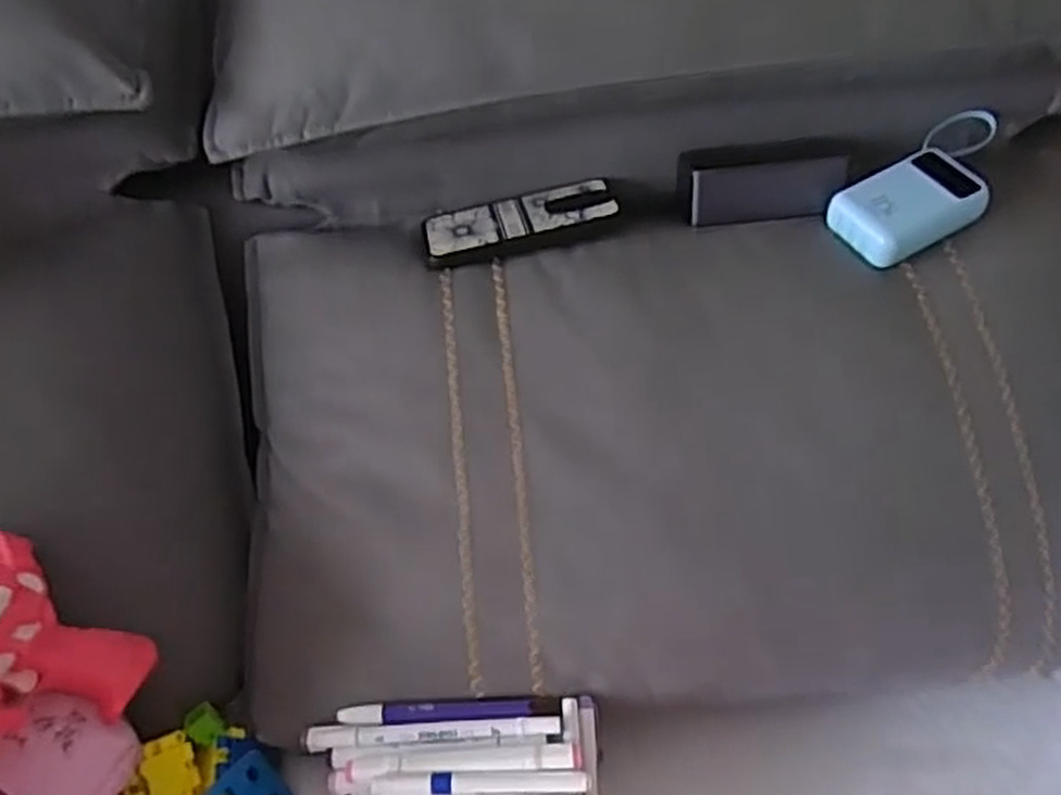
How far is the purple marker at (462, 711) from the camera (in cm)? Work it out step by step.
Edge pixels: (334, 716), (561, 705)
True size across the view ≈ 15.2 cm
Size in pixels = √((561 - 334)² + (716 - 705)²) = 227 px
Focal length ≈ 870 px
Distance from the camera = focal length × true size / size in pixels = 870 × 15.2 / 227 = 58.3 cm
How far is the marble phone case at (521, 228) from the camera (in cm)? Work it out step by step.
Edge pixels: (424, 248), (620, 203)
True size across the view ≈ 16.4 cm
Size in pixels = √((620 - 424)² + (248 - 203)²) = 201 px
Distance from the camera = focal length × true size / size in pixels = 870 × 16.4 / 201 = 71.0 cm
